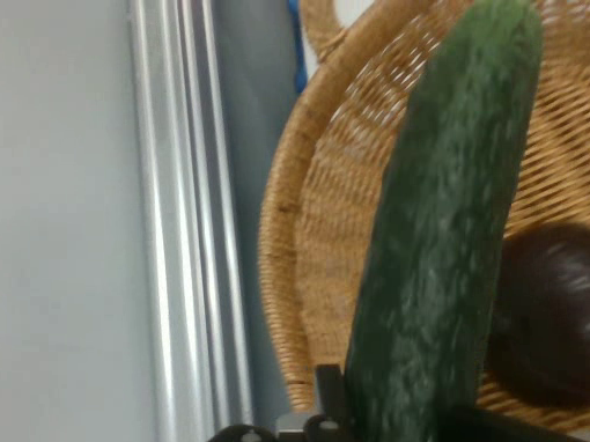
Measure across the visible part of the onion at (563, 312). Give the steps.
True size ≈ 8.0 cm
Edges: (563, 223), (563, 407)
Size in pixels = 407 − 223 = 184 px
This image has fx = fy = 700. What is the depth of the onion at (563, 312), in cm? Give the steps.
Distance from the camera = focal length × true size ÷ size in pixels = 700 × 8.0 ÷ 184 = 30.4 cm
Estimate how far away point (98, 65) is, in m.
0.636
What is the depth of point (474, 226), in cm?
16.4
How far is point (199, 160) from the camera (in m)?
0.624
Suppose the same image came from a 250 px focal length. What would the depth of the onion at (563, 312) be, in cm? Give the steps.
Distance from the camera = focal length × true size ÷ size in pixels = 250 × 8.0 ÷ 184 = 10.9 cm
